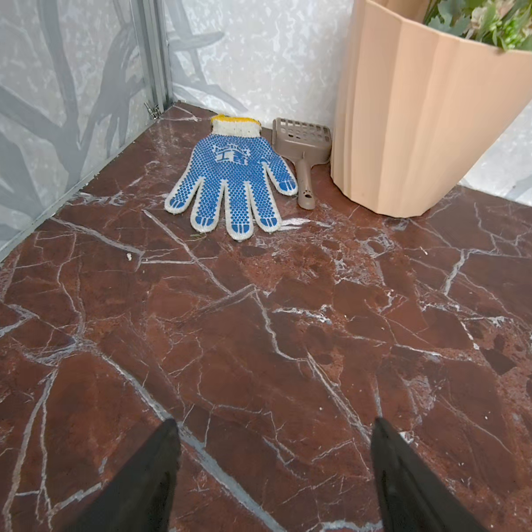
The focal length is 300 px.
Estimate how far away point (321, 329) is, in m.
0.274
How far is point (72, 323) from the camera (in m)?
0.246
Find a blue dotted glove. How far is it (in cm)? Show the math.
Position in the image: (234, 184)
Edges: (191, 155), (275, 203)
Size in the image = sqrt((275 - 191)^2 + (203 - 155)^2) = 97 px
Real size ≈ 12.8 cm
Distance = focal length * real size / size in the image = 300 * 12.8 / 97 = 39.6 cm
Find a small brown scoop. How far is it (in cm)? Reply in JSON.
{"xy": [303, 152], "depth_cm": 41.6}
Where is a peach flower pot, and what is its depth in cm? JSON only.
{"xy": [425, 115], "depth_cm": 26.8}
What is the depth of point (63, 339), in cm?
23.7
